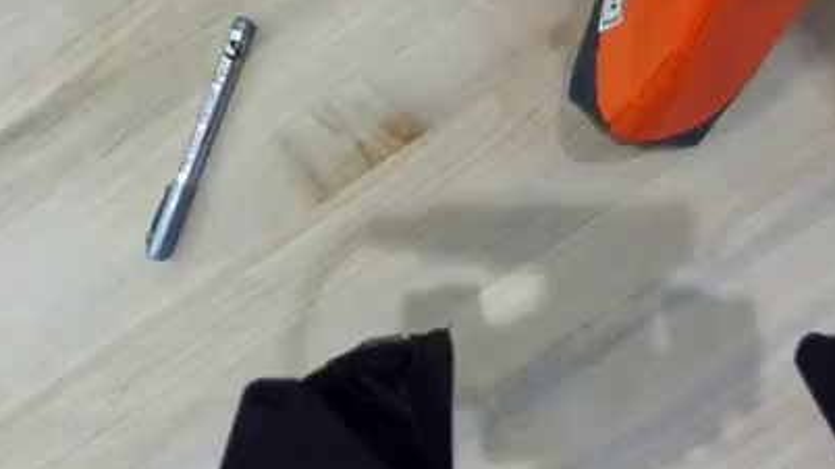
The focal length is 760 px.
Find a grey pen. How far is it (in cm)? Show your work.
Pixel: (173, 210)
Opposite edges: (154, 260), (244, 19)
Size in the image = √((244 - 154)² + (260 - 19)²) = 257 px
Actual size ≈ 14.3 cm
Depth = focal length · actual size / size in the image = 760 · 14.3 / 257 = 42.3 cm
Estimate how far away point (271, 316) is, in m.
0.428
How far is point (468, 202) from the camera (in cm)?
42.1
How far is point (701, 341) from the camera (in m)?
0.417
